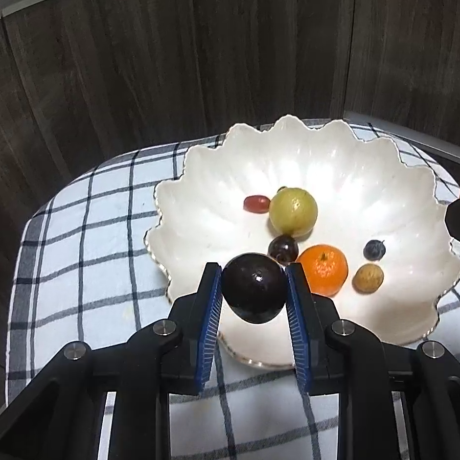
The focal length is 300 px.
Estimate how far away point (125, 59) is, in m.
0.517
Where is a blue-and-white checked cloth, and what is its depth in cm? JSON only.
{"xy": [76, 253], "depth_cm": 29.1}
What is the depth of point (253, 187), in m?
0.342
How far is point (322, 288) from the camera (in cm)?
23.6
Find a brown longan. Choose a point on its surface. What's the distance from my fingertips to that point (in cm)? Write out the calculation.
Where the fingertips would meet: pixel (251, 273), depth ≈ 13.1 cm
Brown longan: pixel (367, 278), depth ≈ 24.0 cm
Forward = object depth - fingertip depth = 24.0 - 13.1 = 10.9 cm
Right of the fingertips ≈ 10.0 cm
Down from the fingertips ≈ 3.8 cm
Straight-line distance = √(forward² + right² + down²) = √(10.9² + 10.0² + 3.8²) = 15.3 cm
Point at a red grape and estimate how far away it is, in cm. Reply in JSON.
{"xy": [256, 203], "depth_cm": 32.2}
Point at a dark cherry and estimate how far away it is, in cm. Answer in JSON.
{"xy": [284, 248], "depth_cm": 26.7}
